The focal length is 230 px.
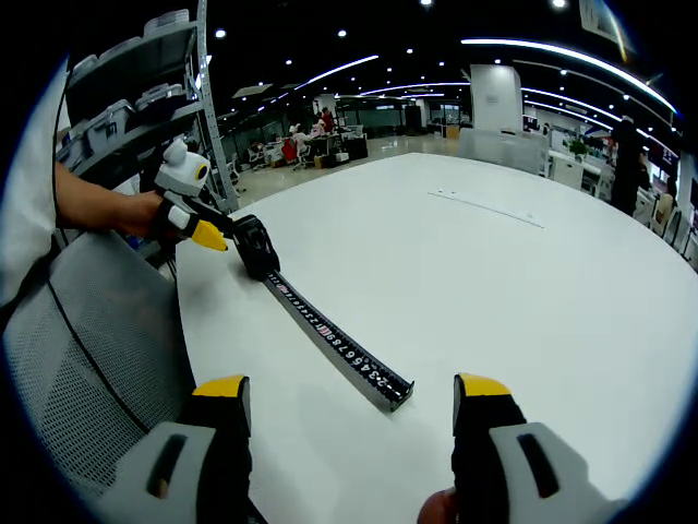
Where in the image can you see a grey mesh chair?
[99, 349]

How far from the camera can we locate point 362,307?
25.4 cm

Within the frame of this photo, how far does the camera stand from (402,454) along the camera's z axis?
4.90 inches

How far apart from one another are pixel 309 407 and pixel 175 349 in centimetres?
21.2

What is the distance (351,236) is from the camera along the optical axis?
391 millimetres

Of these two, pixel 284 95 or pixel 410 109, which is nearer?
pixel 284 95

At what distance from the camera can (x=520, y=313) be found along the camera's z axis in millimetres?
206

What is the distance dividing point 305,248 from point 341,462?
12.50 inches

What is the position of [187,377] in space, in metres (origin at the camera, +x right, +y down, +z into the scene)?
(-0.207, 0.133, 0.210)

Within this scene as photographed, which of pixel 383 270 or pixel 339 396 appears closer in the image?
pixel 339 396

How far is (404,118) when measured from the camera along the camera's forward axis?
5.480 metres

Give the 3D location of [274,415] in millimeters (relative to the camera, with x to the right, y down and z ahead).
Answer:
(-67, 123, 160)

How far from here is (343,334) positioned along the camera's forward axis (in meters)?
0.213

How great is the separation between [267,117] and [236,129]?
0.918 metres

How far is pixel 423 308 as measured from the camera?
240mm

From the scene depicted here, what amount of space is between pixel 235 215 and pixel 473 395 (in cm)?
69.8

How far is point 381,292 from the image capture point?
270mm

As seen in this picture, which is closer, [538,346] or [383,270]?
[538,346]
